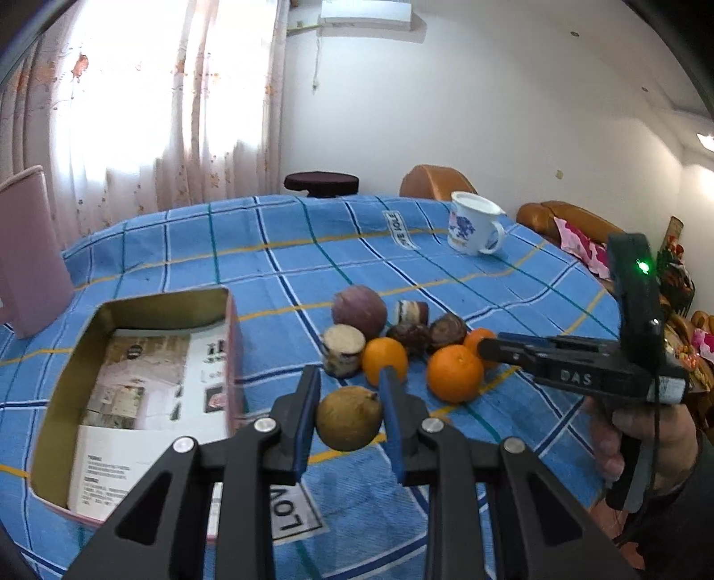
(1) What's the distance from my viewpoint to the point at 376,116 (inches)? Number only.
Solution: 79.1
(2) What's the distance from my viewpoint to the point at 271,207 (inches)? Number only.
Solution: 16.0
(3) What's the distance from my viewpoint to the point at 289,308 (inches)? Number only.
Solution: 10.9
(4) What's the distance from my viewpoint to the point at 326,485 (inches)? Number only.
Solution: 5.4
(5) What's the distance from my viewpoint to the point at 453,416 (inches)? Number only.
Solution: 7.3
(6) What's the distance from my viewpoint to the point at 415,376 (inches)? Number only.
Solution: 8.6
